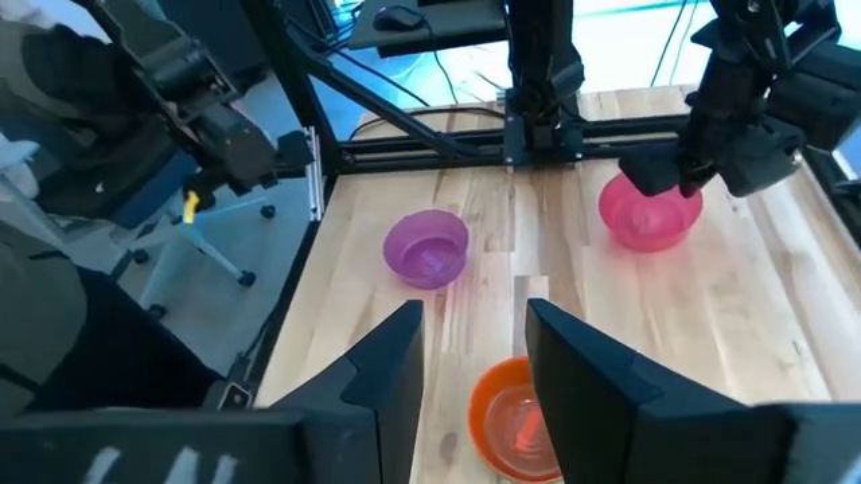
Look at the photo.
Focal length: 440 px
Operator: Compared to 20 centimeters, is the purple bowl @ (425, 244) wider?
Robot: Nope
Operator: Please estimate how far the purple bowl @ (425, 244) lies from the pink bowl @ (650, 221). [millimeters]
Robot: About 313 millimeters
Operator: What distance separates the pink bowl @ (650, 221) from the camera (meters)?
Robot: About 0.587 meters
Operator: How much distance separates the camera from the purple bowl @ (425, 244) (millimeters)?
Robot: About 650 millimeters
